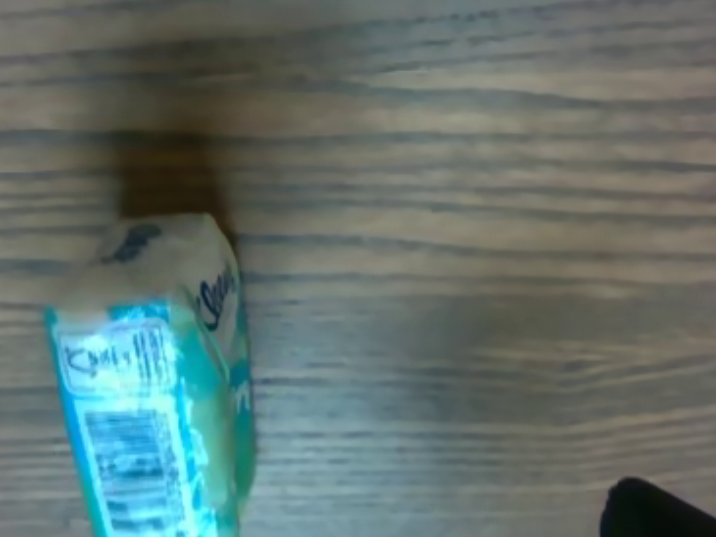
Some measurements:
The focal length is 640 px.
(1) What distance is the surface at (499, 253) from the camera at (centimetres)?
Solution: Roughly 15.8 centimetres
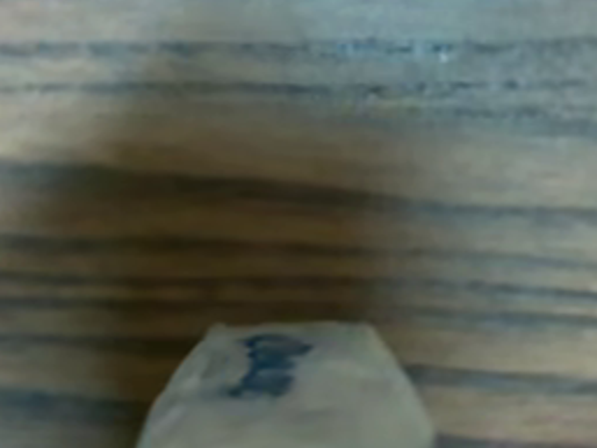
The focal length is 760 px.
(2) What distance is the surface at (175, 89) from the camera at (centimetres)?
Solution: Roughly 9.8 centimetres
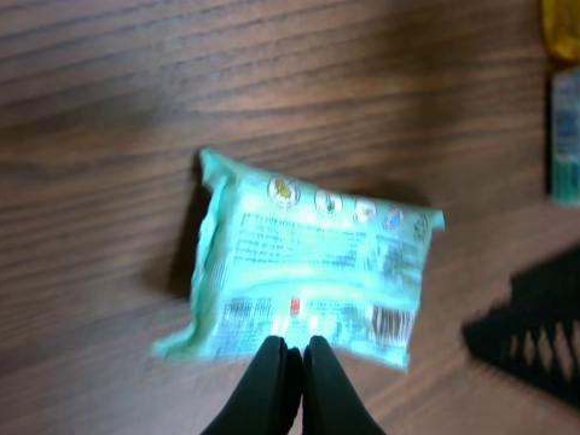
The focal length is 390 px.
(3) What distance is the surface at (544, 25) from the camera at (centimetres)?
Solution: Roughly 20.9 centimetres
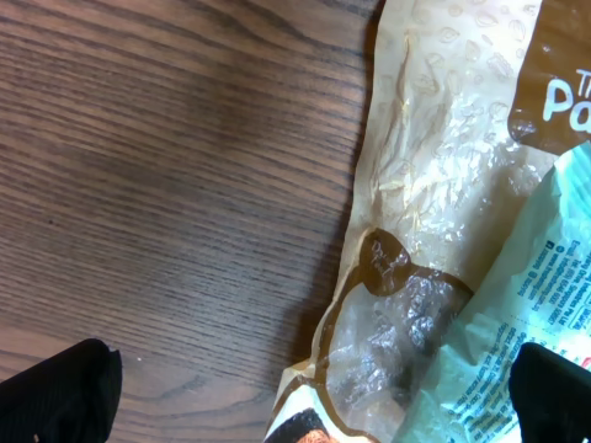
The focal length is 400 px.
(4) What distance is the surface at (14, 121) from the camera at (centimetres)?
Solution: Roughly 15.0 centimetres
